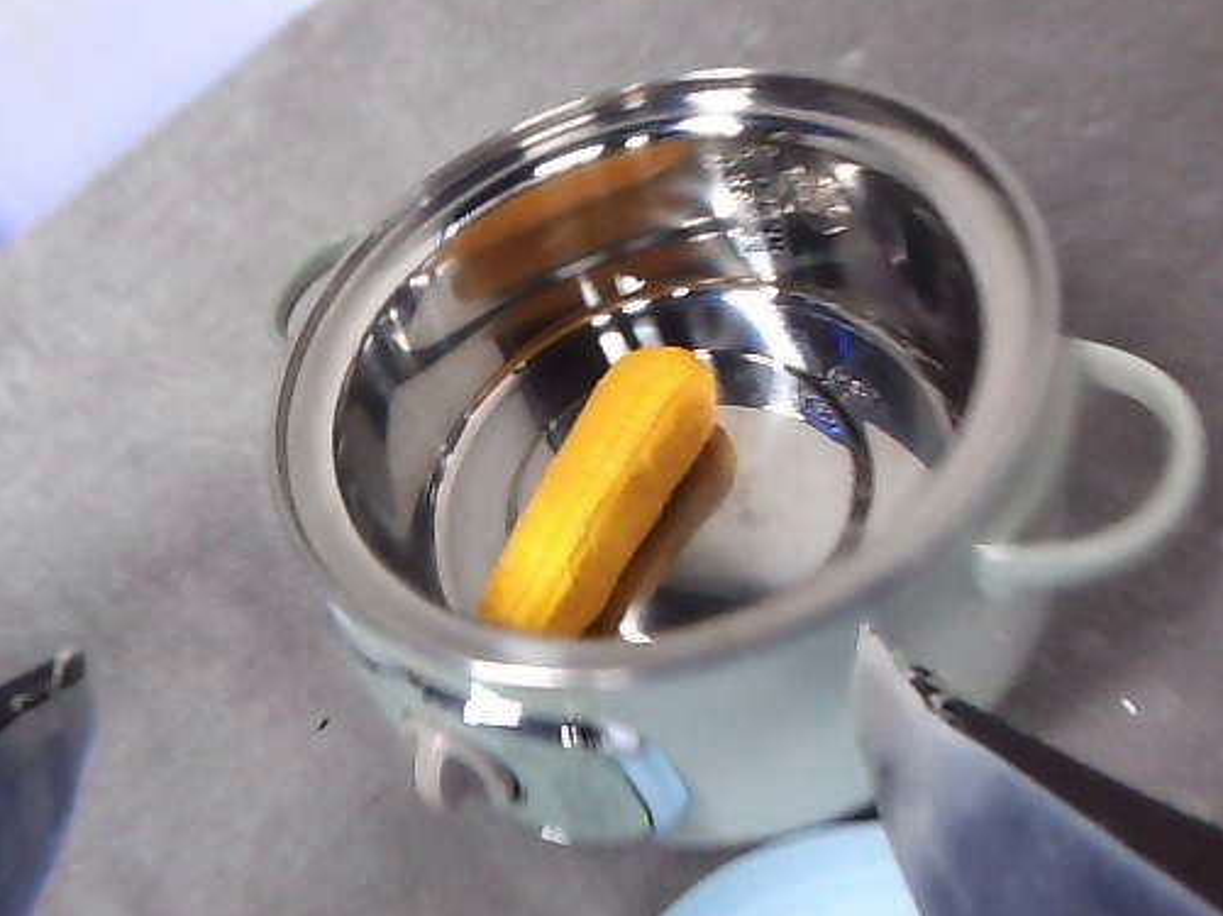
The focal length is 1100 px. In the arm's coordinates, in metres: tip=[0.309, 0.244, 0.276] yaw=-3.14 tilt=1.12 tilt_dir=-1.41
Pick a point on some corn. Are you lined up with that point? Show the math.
Corn: pixel (604, 492)
Where the gripper would land if lowered straight down: below the picture
Gap right in the picture: about -0.008 m
Gap up in the picture: about 0.166 m
Picture right, in the arm's axes = (cos(yaw), sin(yaw)) = (cos(-3.14), sin(-3.14)) = (-1.000, -0.002)
Picture up, in the arm's axes = (-sin(yaw), cos(yaw)) = (0.002, -1.000)
Move = gap right * picture right + gap up * picture up = -0.008 * (-1.000, -0.002) + 0.166 * (0.002, -1.000) = (0.008, -0.166) m
Goal = tip + move = (0.309, 0.244) + (0.008, -0.166) = (0.317, 0.078) m
Length of the move = sqrt(0.008^2 + (-0.166)^2) = 0.166 m
Lined up (within 0.02 m)? 0.166 >= 0.02, so no
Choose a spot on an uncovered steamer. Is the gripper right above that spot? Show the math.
Uncovered steamer: pixel (662, 780)
Where the gripper would land if lowered straight down: below the picture
Gap right in the picture: about 0.001 m
Gap up in the picture: about 0.066 m
Picture right, in the arm's axes = (cos(yaw), sin(yaw)) = (cos(-3.14), sin(-3.14)) = (-1.000, -0.002)
Picture up, in the arm's axes = (-sin(yaw), cos(yaw)) = (0.002, -1.000)
Move = gap right * picture right + gap up * picture up = 0.001 * (-1.000, -0.002) + 0.066 * (0.002, -1.000) = (-0.001, -0.066) m
Goal = tip + move = (0.309, 0.244) + (-0.001, -0.066) = (0.308, 0.178) m
Length of the move = sqrt((-0.001)^2 + (-0.066)^2) = 0.066 m
Lined up (within 0.02 m)? 0.066 >= 0.02, so no
